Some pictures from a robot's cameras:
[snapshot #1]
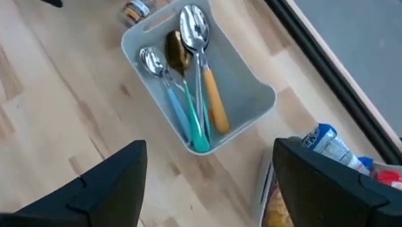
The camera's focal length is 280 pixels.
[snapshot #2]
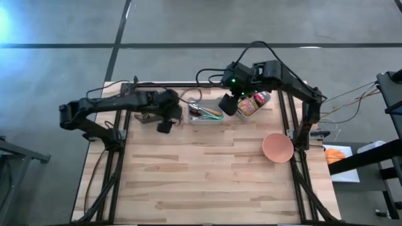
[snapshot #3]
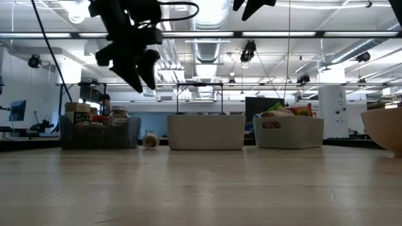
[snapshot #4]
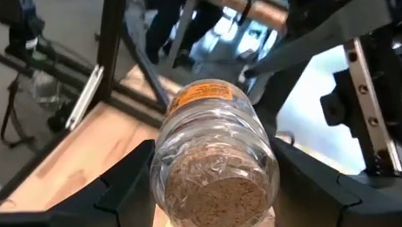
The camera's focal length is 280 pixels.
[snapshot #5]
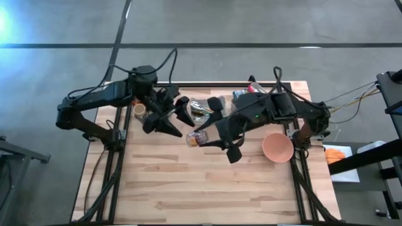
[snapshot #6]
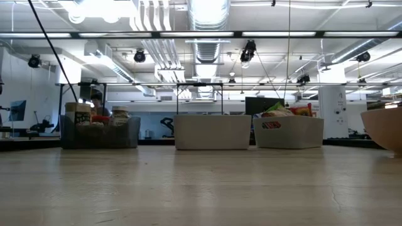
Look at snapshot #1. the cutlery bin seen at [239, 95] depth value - 44.7 cm
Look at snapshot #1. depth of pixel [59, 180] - 41.4 cm
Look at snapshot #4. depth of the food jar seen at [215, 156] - 8.2 cm
